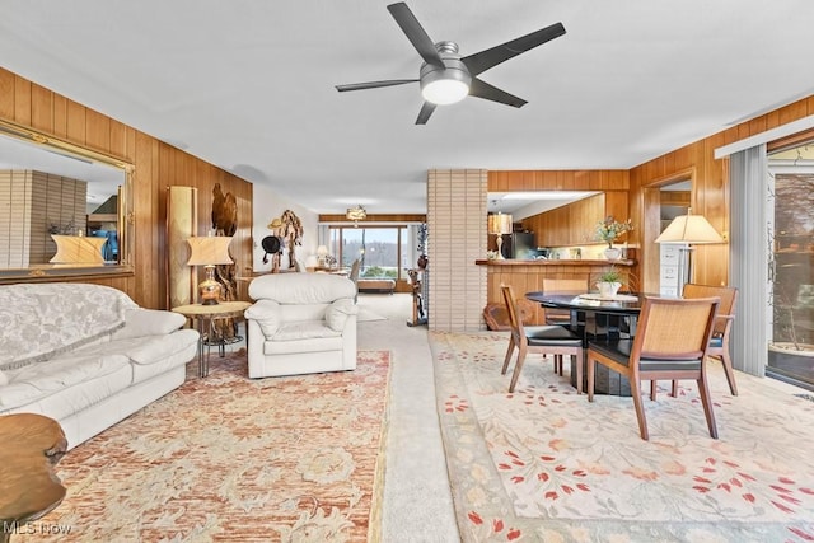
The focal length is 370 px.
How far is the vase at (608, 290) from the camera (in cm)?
307.8
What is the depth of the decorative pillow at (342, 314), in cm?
334.6
